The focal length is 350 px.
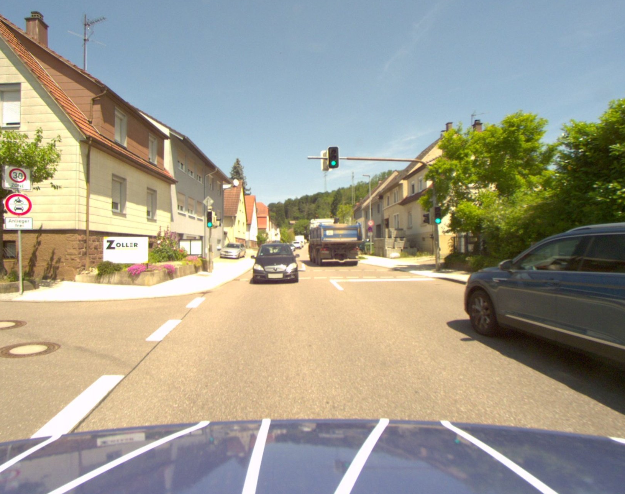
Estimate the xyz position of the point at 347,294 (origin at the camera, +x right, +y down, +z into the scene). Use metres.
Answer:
(0.98, 1.47, 11.11)

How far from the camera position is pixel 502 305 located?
209 inches

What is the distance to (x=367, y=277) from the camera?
53.3ft

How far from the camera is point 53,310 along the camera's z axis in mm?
7426

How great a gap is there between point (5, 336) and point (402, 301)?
8.86 meters

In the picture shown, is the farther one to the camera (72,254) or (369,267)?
(369,267)

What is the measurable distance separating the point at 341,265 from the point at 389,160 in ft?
28.7

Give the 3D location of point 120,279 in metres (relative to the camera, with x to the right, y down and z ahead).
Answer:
(-6.49, 1.09, 10.93)

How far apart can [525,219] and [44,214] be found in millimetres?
16225

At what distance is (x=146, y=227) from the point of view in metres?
16.1

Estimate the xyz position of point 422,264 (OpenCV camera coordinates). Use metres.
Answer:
(6.66, 1.08, 23.28)

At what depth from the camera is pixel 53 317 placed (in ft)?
22.3

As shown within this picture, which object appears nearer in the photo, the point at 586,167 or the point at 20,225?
the point at 20,225

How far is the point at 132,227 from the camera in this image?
14619 mm

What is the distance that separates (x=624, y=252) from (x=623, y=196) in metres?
5.54

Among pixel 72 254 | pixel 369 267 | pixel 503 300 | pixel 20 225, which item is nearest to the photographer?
pixel 503 300

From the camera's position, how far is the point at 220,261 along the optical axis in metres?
28.3

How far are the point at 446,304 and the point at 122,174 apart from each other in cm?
1299

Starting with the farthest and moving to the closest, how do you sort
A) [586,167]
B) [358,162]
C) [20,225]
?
[358,162], [586,167], [20,225]

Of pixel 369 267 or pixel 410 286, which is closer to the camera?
pixel 410 286

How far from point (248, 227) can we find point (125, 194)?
40.9 m

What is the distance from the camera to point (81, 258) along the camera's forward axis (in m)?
11.1

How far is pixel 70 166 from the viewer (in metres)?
10.7
